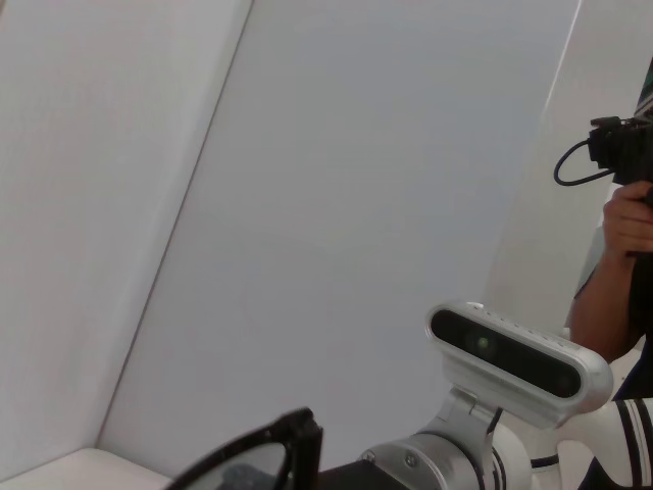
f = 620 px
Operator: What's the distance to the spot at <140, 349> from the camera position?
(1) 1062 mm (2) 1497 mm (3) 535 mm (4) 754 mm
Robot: 4
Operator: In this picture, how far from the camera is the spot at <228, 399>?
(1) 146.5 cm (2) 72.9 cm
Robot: 2
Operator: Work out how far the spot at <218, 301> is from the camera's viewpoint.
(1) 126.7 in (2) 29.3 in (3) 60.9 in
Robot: 2
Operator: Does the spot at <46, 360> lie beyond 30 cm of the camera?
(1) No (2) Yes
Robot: 2
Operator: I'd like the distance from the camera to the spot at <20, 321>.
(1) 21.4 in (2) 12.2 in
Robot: 1
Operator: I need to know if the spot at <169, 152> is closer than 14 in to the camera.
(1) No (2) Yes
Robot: 1
